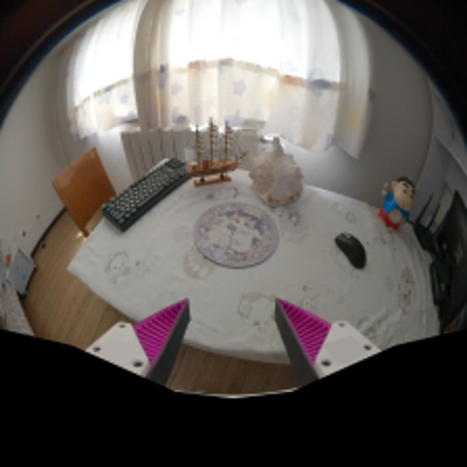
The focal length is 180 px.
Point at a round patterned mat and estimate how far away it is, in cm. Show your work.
Pixel: (236, 238)
Edge pixels: (194, 235), (278, 235)
Span in pixels = 278 - 194 = 84 px
Physical span ≈ 22.1 cm
Depth = focal length * physical span / span in pixels = 180 * 22.1 / 84 = 47.4 cm
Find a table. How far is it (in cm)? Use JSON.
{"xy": [146, 282], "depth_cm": 37.1}
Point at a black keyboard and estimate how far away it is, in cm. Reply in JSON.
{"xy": [144, 194], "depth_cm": 51.3}
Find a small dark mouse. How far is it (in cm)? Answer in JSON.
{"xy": [351, 249], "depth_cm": 43.3}
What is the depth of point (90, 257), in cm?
39.3
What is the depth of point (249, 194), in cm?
59.3
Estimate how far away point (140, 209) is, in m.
0.49
